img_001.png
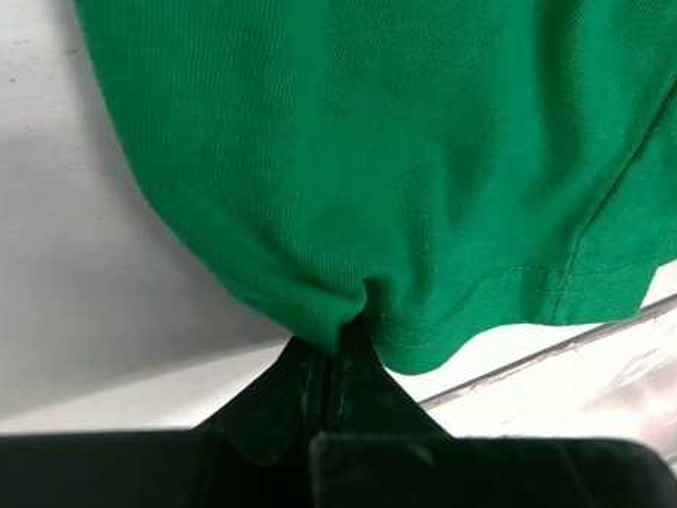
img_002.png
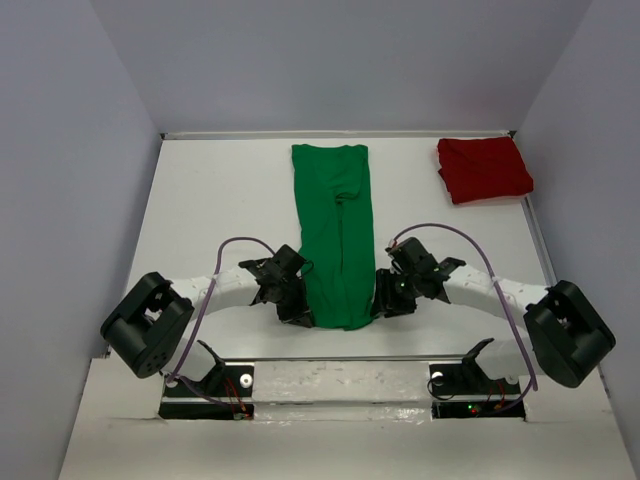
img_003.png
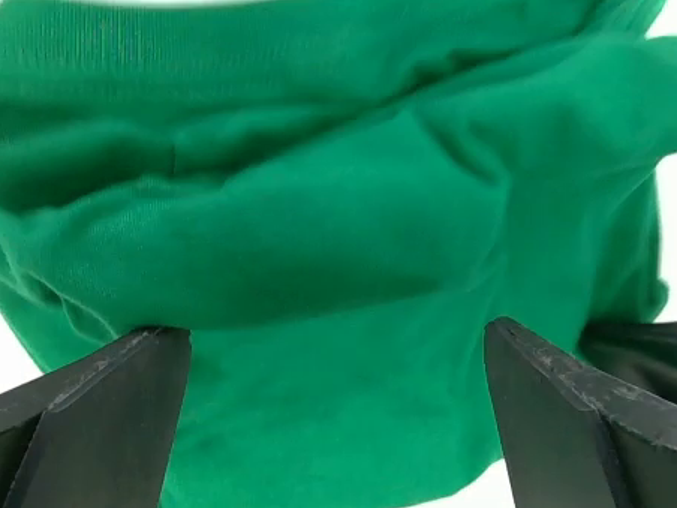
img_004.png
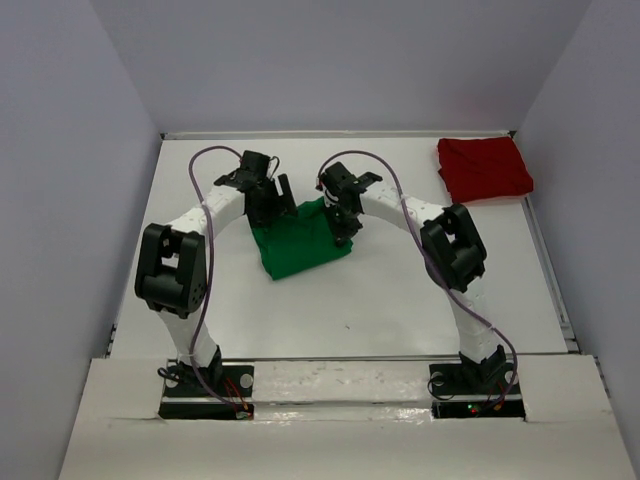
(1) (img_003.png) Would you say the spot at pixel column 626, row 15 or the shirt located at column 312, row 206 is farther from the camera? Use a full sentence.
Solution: Of the spot at pixel column 626, row 15 and the shirt located at column 312, row 206, the one sitting further away is the spot at pixel column 626, row 15.
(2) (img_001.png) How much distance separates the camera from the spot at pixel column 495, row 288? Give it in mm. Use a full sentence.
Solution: The estimated depth of the spot at pixel column 495, row 288 from the camera is 156 millimetres.
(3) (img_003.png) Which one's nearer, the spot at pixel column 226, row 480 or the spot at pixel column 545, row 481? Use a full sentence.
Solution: Between the spot at pixel column 226, row 480 and the spot at pixel column 545, row 481, the lens is nearest to the spot at pixel column 545, row 481.
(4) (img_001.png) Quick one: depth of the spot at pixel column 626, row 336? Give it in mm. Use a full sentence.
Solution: The z-distance from the camera to the spot at pixel column 626, row 336 is 273 millimetres.
